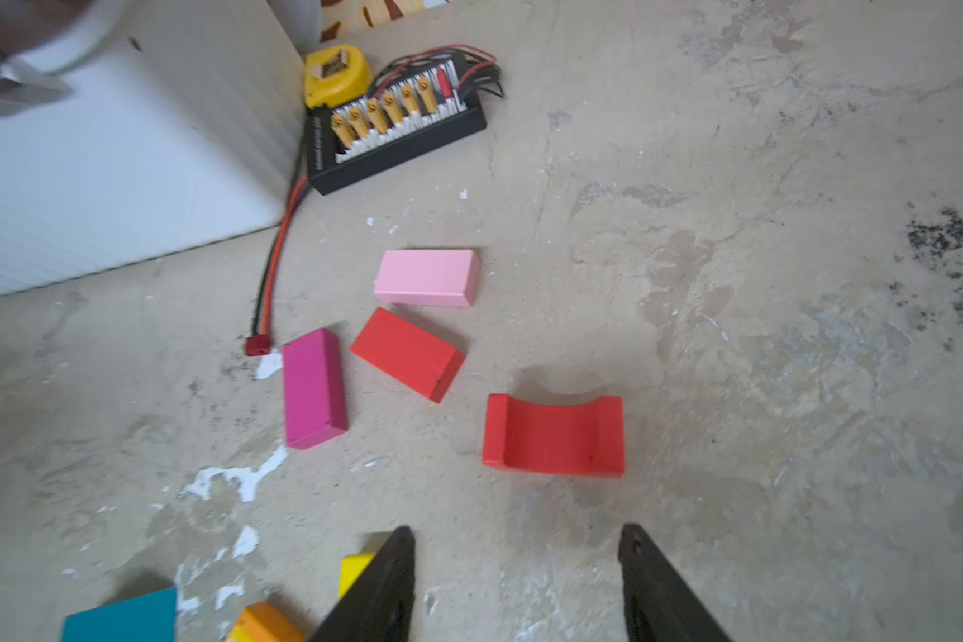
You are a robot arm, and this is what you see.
To line up with the gripper, the yellow tape measure must be moved to the right in this image.
In this picture, the red arch is positioned, with respect to the yellow tape measure, to the right.
The vertical direction in the picture that takes the yellow tape measure to the red arch is down.
depth from camera, the yellow tape measure vs the red arch: farther
